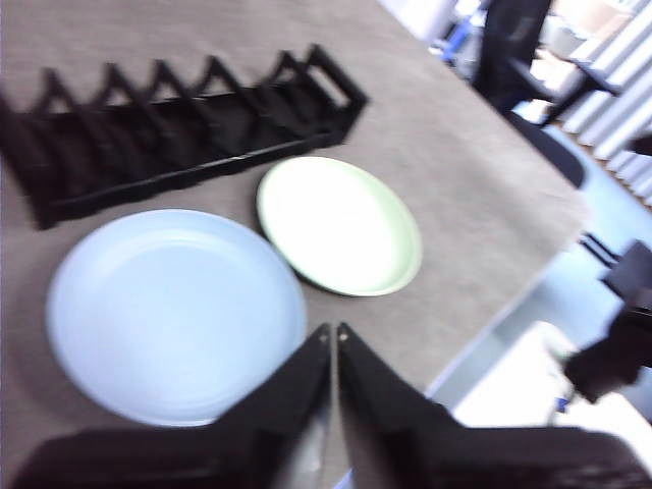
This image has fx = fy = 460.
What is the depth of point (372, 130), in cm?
70.8
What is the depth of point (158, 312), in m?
0.388
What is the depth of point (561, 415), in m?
0.516
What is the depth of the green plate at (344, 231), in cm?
53.4
